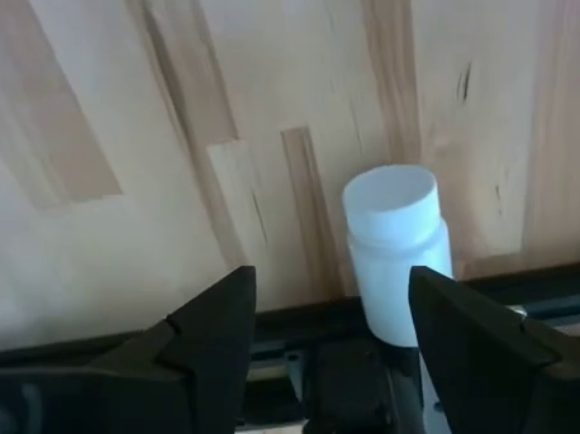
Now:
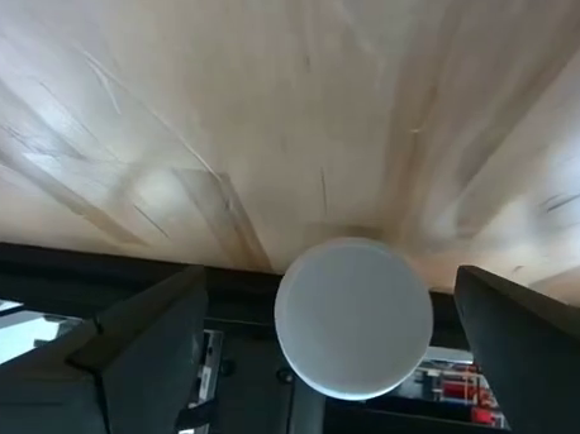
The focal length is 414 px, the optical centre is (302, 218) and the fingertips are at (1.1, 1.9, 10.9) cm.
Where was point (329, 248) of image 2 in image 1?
[360, 177]
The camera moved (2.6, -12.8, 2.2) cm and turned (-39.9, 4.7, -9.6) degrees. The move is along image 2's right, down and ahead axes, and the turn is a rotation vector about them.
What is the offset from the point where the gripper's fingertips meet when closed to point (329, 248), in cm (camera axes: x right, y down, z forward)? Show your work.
Same point in image 1: (360, 177)
Lens distortion: small
Without the rotation = (360, 177) rotated by (39.9, -4.7, 9.6) degrees = (380, -185)
Disparity in y = -185 − 248 = -433 px
Pixels from centre = -185 − 218 = -403 px
Depth = (focal length × move down − pixels from centre × move ahead) / disparity = (414 × (-12.8) − (-403) × 2.2) / (-433) = (-5299.2 − (-886.6)) / (-433) = -4412.6 / (-433) = 10.2 cm
Right of the camera = (x − centre x) × depth / focal length = (329 − 302) × 10.2 / 414 = 0.7 cm
Down from the camera = (y − centre y) × depth / focal length = (248 − 218) × 10.2 / 414 = 0.7 cm
From the fingertips = (right, down, depth) − fingertips = (0.7, 0.7, 10.2) − (1.1, 1.9, 10.9) = (-0.4, -1.2, -0.7) cm
Would the fingertips close on that exact spot? maybe
